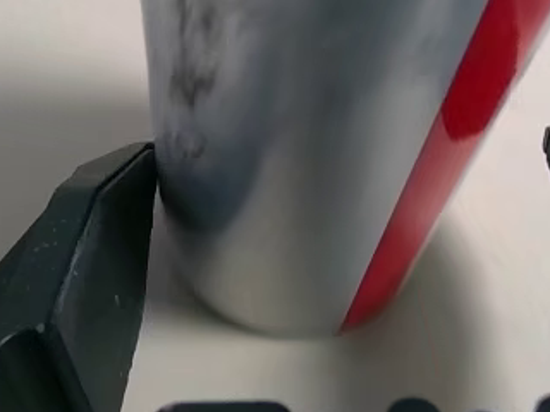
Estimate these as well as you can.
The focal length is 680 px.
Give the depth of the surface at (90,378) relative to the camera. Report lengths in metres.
0.088m.
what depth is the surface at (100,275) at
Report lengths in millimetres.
93mm.
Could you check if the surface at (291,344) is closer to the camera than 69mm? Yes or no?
No.
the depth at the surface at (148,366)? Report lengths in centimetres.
13.2cm.
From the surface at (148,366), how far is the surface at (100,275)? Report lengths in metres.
0.043m.
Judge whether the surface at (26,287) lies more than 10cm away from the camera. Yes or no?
No.
